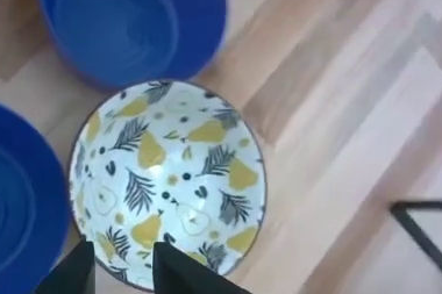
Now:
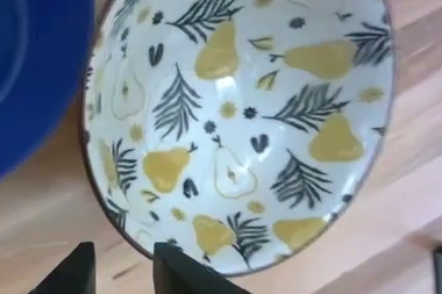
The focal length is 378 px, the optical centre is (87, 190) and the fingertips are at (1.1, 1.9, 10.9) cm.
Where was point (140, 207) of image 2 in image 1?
[137, 263]
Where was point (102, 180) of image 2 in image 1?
[104, 257]
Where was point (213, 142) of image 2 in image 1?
[172, 203]
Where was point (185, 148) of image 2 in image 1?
[155, 214]
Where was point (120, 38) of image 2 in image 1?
[85, 171]
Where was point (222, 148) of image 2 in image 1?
[179, 204]
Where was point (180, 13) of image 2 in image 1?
[114, 141]
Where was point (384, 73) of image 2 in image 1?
[243, 129]
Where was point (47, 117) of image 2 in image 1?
[56, 242]
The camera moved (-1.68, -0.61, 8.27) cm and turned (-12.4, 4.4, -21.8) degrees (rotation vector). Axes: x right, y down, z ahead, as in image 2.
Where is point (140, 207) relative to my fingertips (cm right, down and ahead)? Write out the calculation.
Same point in image 1: (137, 263)
Lens distortion: small
Without the rotation = (137, 263) rotated by (12.4, -4.4, 21.8) degrees = (93, 190)
Shift in x = 93 - 140 = -47 px
Pixels from centre = 93 - 87 = 6 px
Depth = (focal length * move right - pixels from centre * move ahead) / shift = (378 * (-1.68) - 6 * 8.27) / (-47) = (-635.04 - 49.62) / (-47) = -684.66 / (-47) = 14.6 cm
Right of the camera = (x - centre x) * depth / focal length = (140 - 87) * 14.6 / 378 = 2.0 cm
Down from the camera = (y - centre y) * depth / focal length = (207 - 190) * 14.6 / 378 = 0.7 cm
Offset = (right, down, depth) - fingertips = (2.0, 0.7, 14.6) - (1.1, 1.9, 10.9) = (0.9, -1.2, 3.7) cm
Would closing now pinch that exact spot? no
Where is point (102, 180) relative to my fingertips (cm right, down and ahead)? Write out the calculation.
Same point in image 1: (104, 257)
Lens distortion: small
Without the rotation = (104, 257) rotated by (12.4, -4.4, 21.8) degrees = (65, 172)
Shift in x = 65 - 102 = -37 px
Pixels from centre = 65 - 87 = -22 px
Depth = (focal length * move right - pixels from centre * move ahead) / shift = (378 * (-1.68) - (-22) * 8.27) / (-37) = (-635.04 - (-181.94)) / (-37) = -453.1 / (-37) = 12.2 cm
Right of the camera = (x - centre x) * depth / focal length = (102 - 87) * 12.2 / 378 = 0.5 cm
Down from the camera = (y - centre y) * depth / focal length = (180 - 190) * 12.2 / 378 = -0.3 cm
Offset = (right, down, depth) - fingertips = (0.5, -0.3, 12.2) - (1.1, 1.9, 10.9) = (-0.6, -2.2, 1.3) cm
Would closing now pinch that exact spot? no
